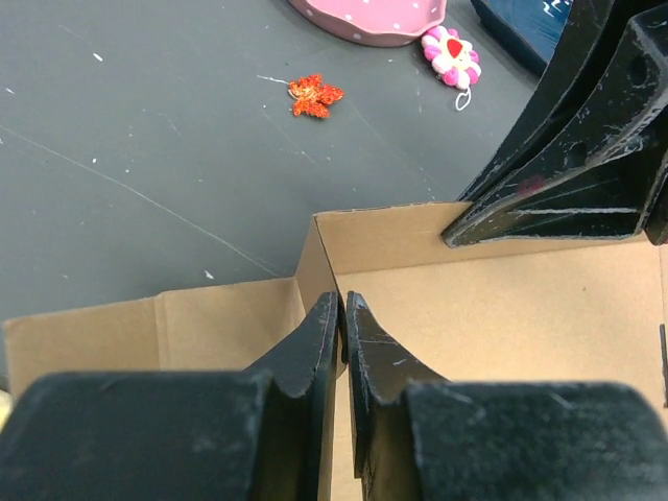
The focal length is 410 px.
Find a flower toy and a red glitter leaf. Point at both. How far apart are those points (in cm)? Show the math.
Flower toy: at (451, 54), depth ~ 39.9 cm
Red glitter leaf: at (313, 94), depth ~ 33.4 cm
Offset in the image plane ~ 14.7 cm
Depth offset = 39.9 - 33.4 = 6.5 cm
Straight-line distance = sqrt(offset in the image plane**2 + depth offset**2) = sqrt(14.7**2 + 6.5**2) = 16.1 cm
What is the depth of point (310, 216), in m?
0.295
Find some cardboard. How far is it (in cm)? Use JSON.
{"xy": [491, 303], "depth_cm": 23.1}
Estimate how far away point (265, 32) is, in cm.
35.6
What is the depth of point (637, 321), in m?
0.257
